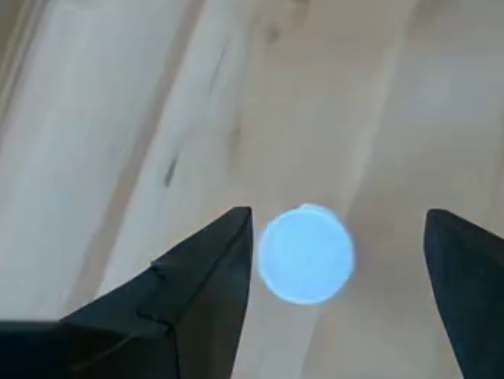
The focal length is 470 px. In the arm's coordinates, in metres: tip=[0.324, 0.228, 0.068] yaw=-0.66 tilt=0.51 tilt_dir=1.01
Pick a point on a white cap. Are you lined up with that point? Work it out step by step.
White cap: pixel (305, 255)
Spot straight below the gripper: (346, 231)
Error right in the picture ≈ -0.011 m
Error up in the picture ≈ -0.007 m
Picture right, in the arm's axes = (cos(yaw), sin(yaw)) = (cos(-0.66), sin(-0.66)) = (0.790, -0.613)
Picture up, in the arm's axes = (-sin(yaw), cos(yaw)) = (0.613, 0.790)
Move = error right · picture right + error up · picture up = -0.011 · (0.790, -0.613) + (-0.007) · (0.613, 0.790) = (-0.013, 0.001) m
New position = tip + move = (0.324, 0.228) + (-0.013, 0.001) = (0.311, 0.229) m
Distance to move = √((-0.013)² + 0.001²) = 0.013 m
Lined up (within 0.02 m)? 0.013 < 0.02, so yes
